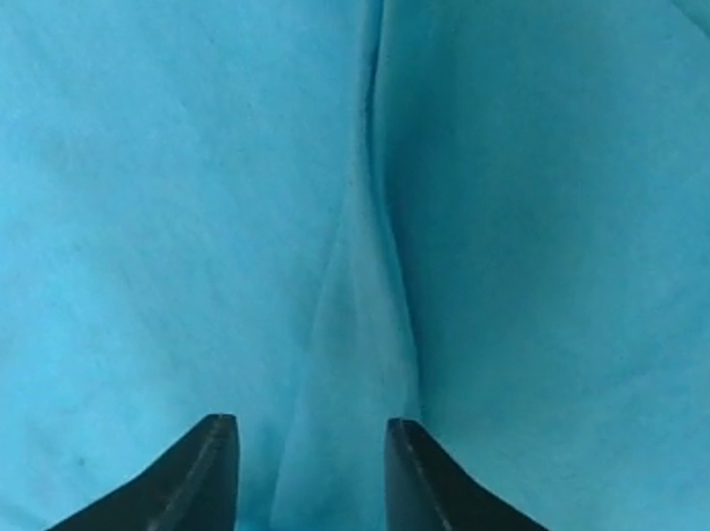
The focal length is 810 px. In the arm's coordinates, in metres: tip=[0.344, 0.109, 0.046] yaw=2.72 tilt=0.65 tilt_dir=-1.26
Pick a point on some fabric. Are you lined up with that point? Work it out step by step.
Fabric: pixel (557, 156)
Where the gripper would land if lowered straight down: (365, 380)
Offset right in the picture ≈ 0.033 m
Offset up in the picture ≈ 0.050 m
Picture right, in the arm's axes = (cos(yaw), sin(yaw)) = (cos(2.72), sin(2.72)) = (-0.912, 0.409)
Picture up, in the arm's axes = (-sin(yaw), cos(yaw)) = (-0.409, -0.912)
Move = offset right × picture right + offset up × picture up = 0.033 × (-0.912, 0.409) + 0.050 × (-0.409, -0.912) = (-0.051, -0.032) m
Goal = tip + move = (0.344, 0.109) + (-0.051, -0.032) = (0.293, 0.077) m
Length of the move = √((-0.051)² + (-0.032)²) = 0.060 m
Lined up (within 0.02 m)? 0.060 ≥ 0.02, so no
